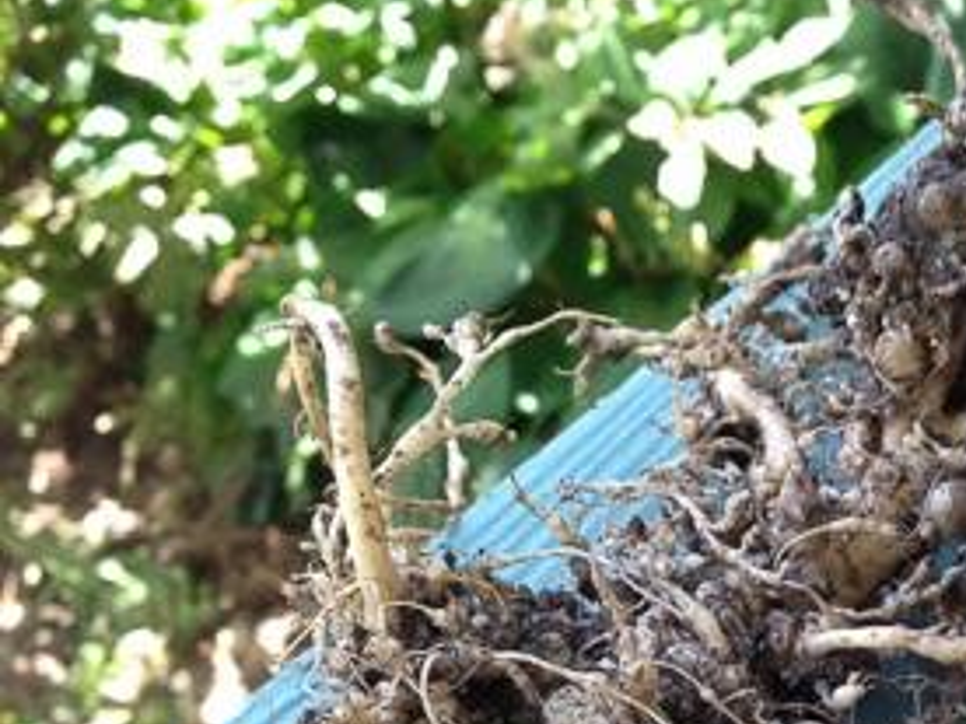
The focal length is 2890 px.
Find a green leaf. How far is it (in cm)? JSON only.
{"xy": [456, 260], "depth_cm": 137.4}
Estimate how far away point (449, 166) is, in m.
1.448
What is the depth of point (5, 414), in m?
1.693
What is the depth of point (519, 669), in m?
0.690
